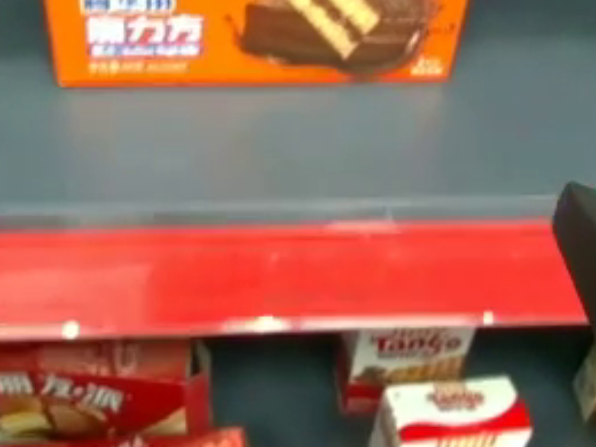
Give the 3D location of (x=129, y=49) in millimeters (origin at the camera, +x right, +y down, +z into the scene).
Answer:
(-73, -75, 316)

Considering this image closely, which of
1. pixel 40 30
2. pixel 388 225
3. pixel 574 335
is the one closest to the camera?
pixel 388 225

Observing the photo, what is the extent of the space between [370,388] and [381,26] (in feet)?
1.342

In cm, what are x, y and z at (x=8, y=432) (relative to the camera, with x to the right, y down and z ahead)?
(-24.1, 17.3, 60.0)

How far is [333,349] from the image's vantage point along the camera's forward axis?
0.706 m

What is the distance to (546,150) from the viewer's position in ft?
1.026

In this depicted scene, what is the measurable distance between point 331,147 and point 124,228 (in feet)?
0.294

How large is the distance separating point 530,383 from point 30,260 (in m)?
0.564

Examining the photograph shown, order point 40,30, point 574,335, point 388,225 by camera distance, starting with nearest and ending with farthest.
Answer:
point 388,225 < point 40,30 < point 574,335

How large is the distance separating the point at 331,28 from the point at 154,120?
0.085 meters

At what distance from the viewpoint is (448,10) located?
32.2 cm

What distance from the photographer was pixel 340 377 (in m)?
0.684

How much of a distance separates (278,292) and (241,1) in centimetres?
12.1

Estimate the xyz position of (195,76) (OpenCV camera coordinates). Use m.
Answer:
(-0.046, -0.065, 0.329)

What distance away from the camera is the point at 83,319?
0.277 m

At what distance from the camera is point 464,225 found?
285 mm

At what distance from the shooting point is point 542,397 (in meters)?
0.710

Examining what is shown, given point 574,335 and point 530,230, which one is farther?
point 574,335

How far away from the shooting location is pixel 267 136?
309 millimetres

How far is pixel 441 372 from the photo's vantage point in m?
0.658

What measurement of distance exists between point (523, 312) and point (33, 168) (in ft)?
0.653

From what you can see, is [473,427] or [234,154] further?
[473,427]

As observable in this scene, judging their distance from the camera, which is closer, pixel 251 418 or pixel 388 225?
pixel 388 225
